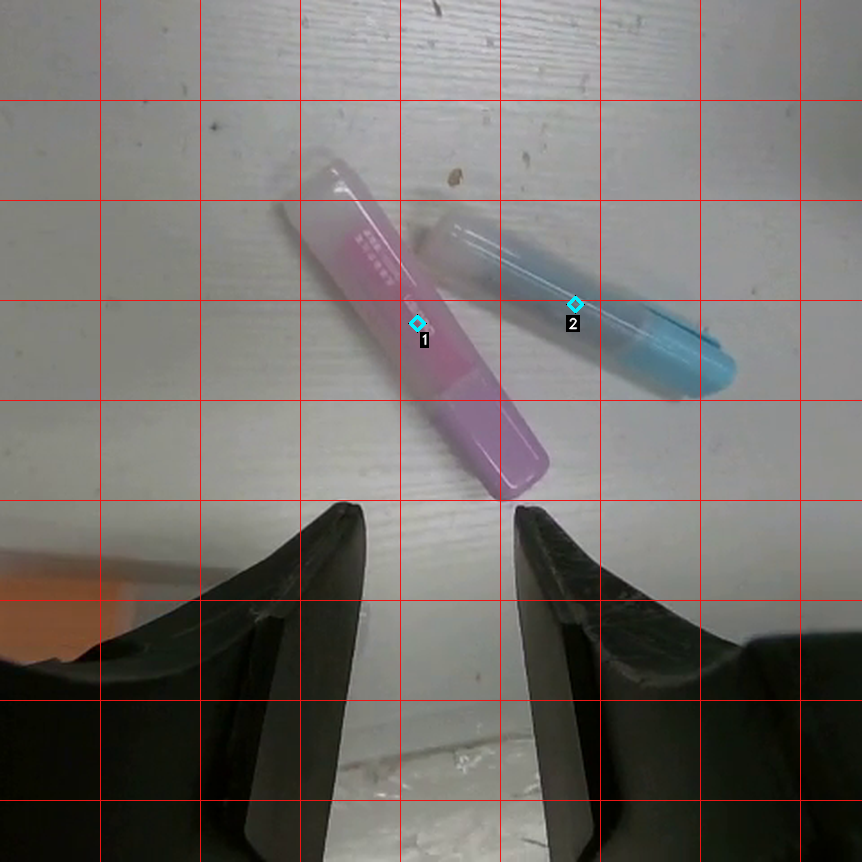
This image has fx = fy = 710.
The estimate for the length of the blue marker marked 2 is five inches.
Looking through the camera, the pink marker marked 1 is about nine inches away.
